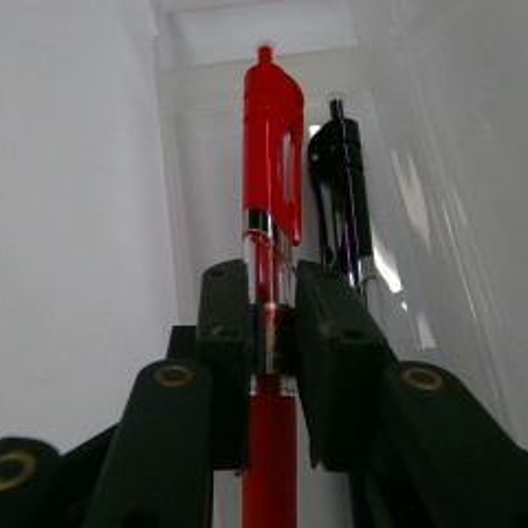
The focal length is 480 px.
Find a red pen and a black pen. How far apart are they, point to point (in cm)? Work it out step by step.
Red pen: at (273, 133), depth ~ 10.4 cm
Black pen: at (344, 183), depth ~ 13.8 cm
Offset across the image ~ 2.5 cm
Depth offset = 13.8 - 10.4 = 3.4 cm
Total distance = sqrt(offset across the image**2 + depth offset**2) = sqrt(2.5**2 + 3.4**2) = 4.2 cm
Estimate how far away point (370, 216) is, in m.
0.14
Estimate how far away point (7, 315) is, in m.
0.14
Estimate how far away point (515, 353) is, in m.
0.13
